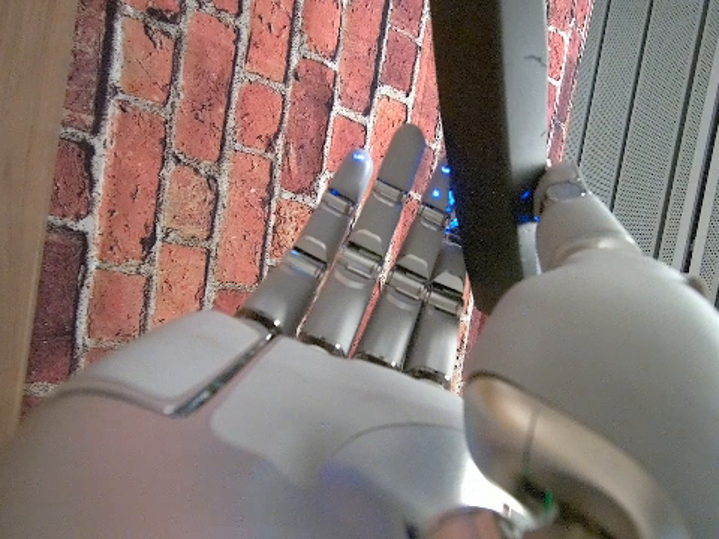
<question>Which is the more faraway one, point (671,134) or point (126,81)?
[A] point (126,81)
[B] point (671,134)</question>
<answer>[B]</answer>
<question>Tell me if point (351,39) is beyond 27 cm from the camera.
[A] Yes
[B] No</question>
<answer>[A]</answer>
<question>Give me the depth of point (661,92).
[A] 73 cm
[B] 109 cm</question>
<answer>[B]</answer>
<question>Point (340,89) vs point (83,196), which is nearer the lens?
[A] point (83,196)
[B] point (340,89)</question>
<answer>[A]</answer>
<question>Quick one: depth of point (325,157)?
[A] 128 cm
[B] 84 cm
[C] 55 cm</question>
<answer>[C]</answer>
